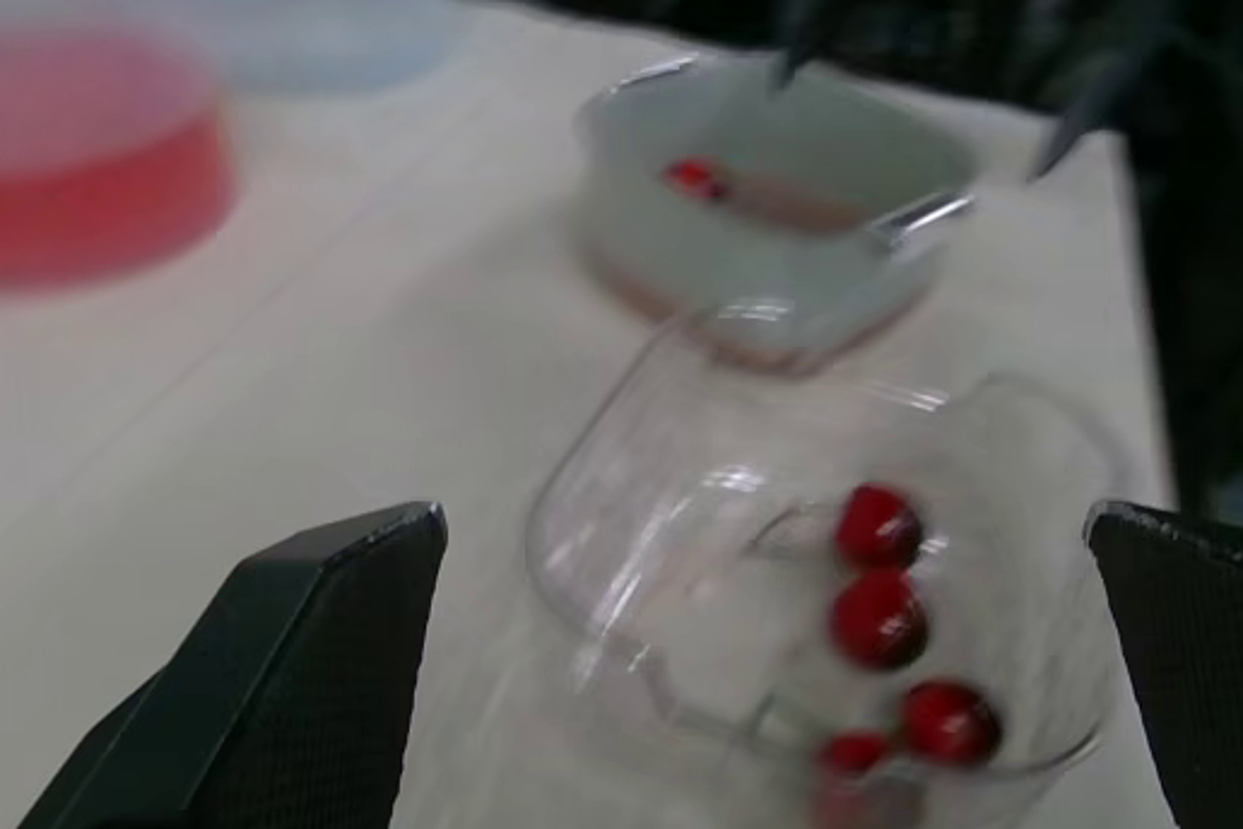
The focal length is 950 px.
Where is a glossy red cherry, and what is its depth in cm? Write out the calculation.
Location: (880, 630)
Edge pixels: (855, 578), (900, 666)
Size in pixels = sqrt((900 - 855)^2 + (666 - 578)^2) = 99 px
Actual size ≈ 3.0 cm
Depth = focal length * actual size / size in pixels = 950 * 3.0 / 99 = 28.8 cm
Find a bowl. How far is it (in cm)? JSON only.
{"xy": [687, 572], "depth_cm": 32.7}
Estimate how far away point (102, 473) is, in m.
0.335
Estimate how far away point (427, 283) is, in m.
0.438
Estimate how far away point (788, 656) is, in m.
0.306
